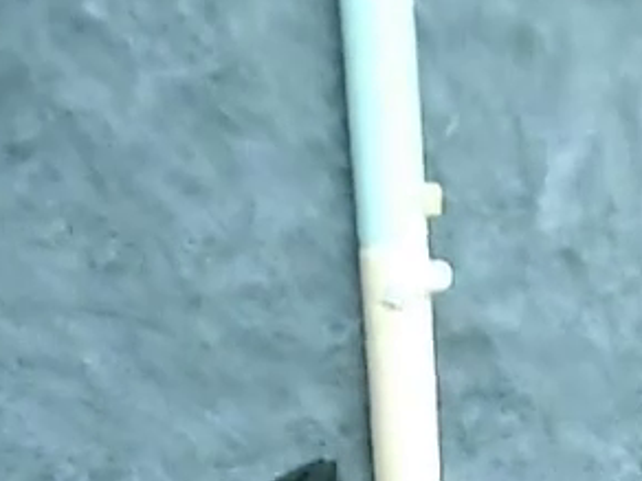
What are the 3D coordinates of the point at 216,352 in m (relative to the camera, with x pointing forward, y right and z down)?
(0.182, -0.019, 0.021)

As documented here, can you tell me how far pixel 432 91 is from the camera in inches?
6.82

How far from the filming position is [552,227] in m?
0.176

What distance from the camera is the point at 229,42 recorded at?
6.84 inches

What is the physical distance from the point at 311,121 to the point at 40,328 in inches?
2.40

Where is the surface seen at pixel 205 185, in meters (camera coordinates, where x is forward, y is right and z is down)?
(0.178, -0.020, -0.010)

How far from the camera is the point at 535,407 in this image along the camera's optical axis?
183 mm

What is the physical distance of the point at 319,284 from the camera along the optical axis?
18.0 centimetres

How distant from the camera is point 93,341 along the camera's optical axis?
0.182 meters

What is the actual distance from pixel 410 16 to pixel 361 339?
2.27 inches

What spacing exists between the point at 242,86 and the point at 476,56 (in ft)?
0.133

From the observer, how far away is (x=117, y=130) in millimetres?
176

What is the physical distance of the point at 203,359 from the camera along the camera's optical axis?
18.2cm

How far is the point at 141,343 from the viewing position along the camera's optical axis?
182 millimetres

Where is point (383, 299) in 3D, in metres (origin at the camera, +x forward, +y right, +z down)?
(0.172, 0.011, 0.010)

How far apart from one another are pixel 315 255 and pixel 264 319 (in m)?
0.015

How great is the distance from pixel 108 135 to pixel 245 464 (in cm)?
6.5
